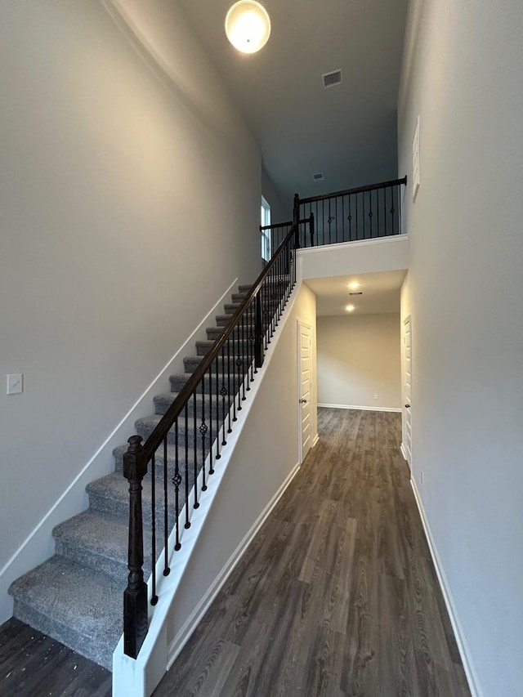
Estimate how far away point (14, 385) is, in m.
1.787
